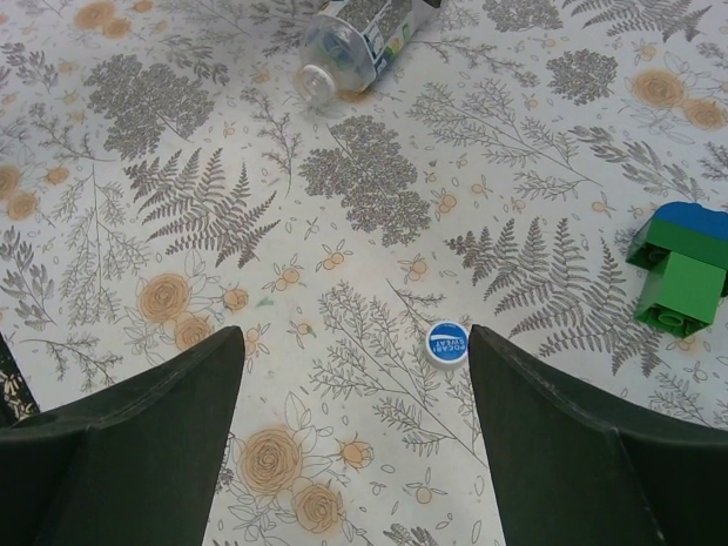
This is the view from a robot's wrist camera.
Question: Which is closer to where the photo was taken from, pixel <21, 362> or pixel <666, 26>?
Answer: pixel <21, 362>

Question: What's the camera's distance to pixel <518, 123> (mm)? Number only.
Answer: 377

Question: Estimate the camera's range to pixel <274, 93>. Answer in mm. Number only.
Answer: 420

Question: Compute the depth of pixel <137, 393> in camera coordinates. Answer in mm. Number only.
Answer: 89

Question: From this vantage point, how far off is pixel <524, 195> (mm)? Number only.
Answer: 349

